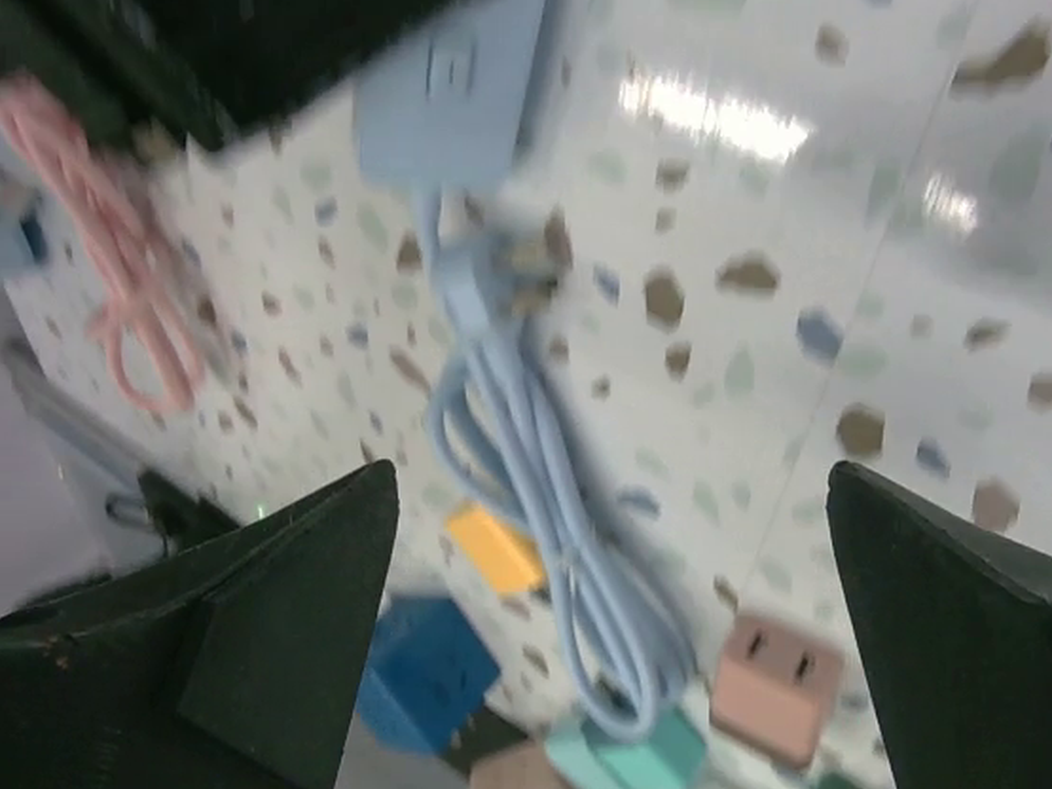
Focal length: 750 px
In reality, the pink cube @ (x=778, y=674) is 4.0 cm wide.
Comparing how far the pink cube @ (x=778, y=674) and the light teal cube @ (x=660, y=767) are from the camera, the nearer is the pink cube.
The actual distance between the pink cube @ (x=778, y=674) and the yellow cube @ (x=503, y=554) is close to 11.8 cm.
